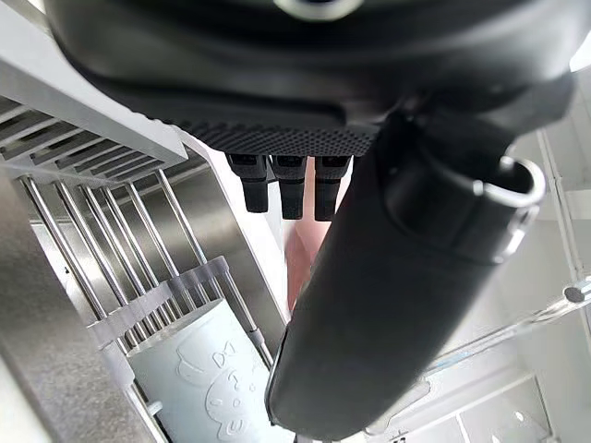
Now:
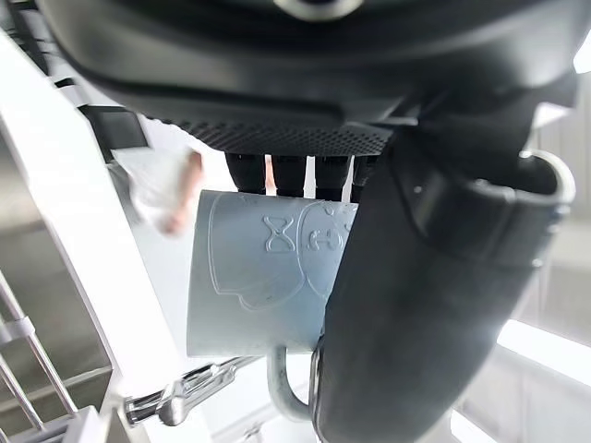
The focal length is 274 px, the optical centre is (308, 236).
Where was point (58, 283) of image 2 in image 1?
[257, 297]
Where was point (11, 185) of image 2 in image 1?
[216, 218]
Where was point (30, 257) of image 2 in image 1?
[236, 276]
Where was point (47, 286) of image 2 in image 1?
[249, 300]
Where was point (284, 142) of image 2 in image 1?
on the gripper
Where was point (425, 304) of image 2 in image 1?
on the gripper
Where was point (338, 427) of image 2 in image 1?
on the gripper
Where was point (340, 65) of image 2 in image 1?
on the gripper
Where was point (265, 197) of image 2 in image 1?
moved
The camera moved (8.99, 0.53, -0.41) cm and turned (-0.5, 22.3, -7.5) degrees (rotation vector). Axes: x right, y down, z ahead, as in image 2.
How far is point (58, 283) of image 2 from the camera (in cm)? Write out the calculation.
Same point in image 1: (257, 297)
Lens distortion: small
With the camera's turn undone = (257, 297) rotated by (0.5, -22.3, 7.5) degrees = (122, 289)
Shift in x = 122 - 58 = 64 px
Pixels from centre = 122 - 308 = -186 px
Depth = (focal length × move right - pixels from centre × move ahead) / shift = (274 × 8.99 - (-186) × (-0.41)) / 64 = (2463.26 - 76.26) / 64 = 2387 / 64 = 37.3 cm
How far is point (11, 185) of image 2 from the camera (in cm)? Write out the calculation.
Same point in image 1: (216, 218)
Lens distortion: too large to triangulate
Estimated depth ≈ 33.1 cm
